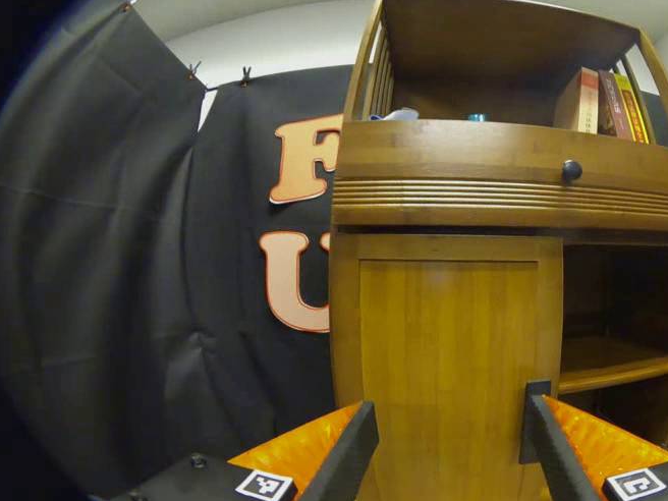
Q1. please estimate depth for the surface at x=457, y=113
Round it. Reply in plain English.
A1. It's roughly 0.74 m from the lens.

Q2. What's the distance between the surface at x=634, y=227 and the surface at x=359, y=17? Round it. Reply in plain English.
A2. Around 1.69 m, point to point.

Q3. How far does the surface at x=634, y=227 lie from the point of view of this shot? Round it. Reply in plain English.
A3. It's 0.27 m away.

Q4. How much greater is the camera distance to the surface at x=359, y=17 than to the surface at x=448, y=404? Round it. Reply in plain English.
A4. 0.95 m, approximately.

Q5. How far does the surface at x=300, y=396 lie from the point of view of this shot? Round it. Reply in plain English.
A5. Estimated at 0.96 m.

Q6. Would you say the surface at x=178, y=275 or the surface at x=501, y=398 is farther from the camera? Reply in plain English.
A6. The surface at x=178, y=275.

